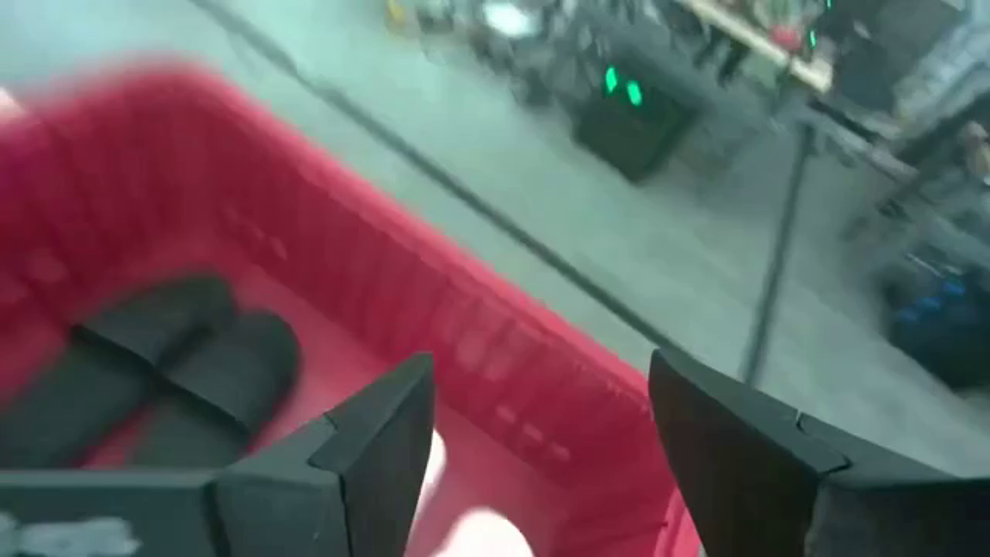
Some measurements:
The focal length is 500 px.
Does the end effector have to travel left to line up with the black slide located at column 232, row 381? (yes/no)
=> Yes
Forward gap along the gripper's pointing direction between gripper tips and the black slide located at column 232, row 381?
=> Around 28.1 cm
